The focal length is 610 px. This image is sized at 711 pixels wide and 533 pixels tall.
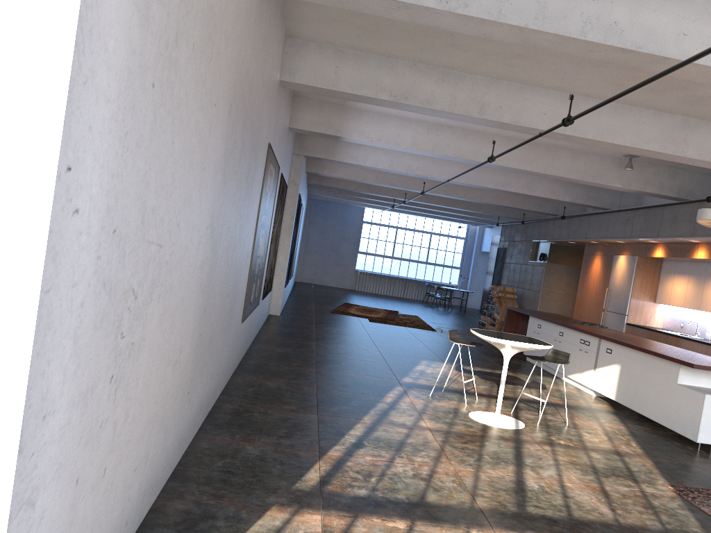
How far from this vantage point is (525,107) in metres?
7.59

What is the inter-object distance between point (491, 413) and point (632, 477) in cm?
189

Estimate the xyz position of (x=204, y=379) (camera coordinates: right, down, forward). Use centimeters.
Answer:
(-139, 78, 483)

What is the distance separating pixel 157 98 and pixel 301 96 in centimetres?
796

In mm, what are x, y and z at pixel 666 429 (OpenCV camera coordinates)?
(3622, 1901, 7823)

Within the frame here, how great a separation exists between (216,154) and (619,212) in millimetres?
10768

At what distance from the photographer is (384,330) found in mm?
13666

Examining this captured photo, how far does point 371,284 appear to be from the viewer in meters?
26.3

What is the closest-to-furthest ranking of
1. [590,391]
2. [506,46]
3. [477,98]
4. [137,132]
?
[137,132], [506,46], [477,98], [590,391]

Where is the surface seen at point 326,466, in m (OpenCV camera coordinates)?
(-0.41, 1.38, 4.55)

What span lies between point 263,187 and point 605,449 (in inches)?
185

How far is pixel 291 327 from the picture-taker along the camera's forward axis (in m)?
11.7

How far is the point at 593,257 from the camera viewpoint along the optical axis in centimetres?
1468

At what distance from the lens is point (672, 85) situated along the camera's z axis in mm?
6762

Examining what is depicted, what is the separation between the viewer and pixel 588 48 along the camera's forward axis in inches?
190

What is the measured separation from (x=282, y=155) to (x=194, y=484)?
6625 mm

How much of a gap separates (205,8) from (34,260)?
1.84 meters

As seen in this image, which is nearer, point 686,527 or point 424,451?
point 686,527

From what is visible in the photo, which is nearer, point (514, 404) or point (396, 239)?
point (514, 404)

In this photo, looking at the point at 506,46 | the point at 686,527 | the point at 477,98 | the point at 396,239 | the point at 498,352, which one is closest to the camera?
the point at 686,527

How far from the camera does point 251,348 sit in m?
8.88

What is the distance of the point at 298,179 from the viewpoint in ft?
43.0

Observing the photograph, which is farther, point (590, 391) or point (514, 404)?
point (590, 391)
